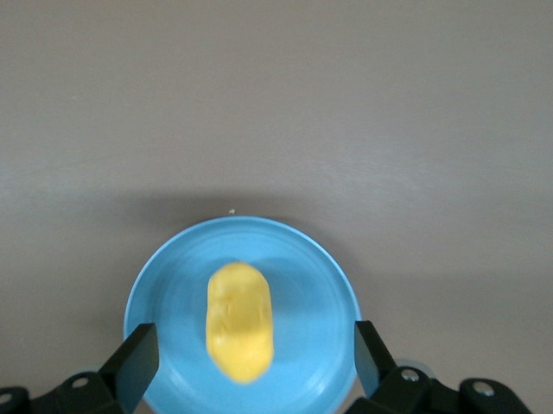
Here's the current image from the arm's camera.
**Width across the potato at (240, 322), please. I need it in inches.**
Roughly 2.0 in.

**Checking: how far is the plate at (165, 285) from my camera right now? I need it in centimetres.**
Roughly 28.6 cm.

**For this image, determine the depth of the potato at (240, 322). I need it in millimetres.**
Roughly 245 mm.

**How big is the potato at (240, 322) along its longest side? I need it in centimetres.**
Roughly 9.1 cm.

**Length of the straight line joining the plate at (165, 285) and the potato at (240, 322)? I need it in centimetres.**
Roughly 8.2 cm.

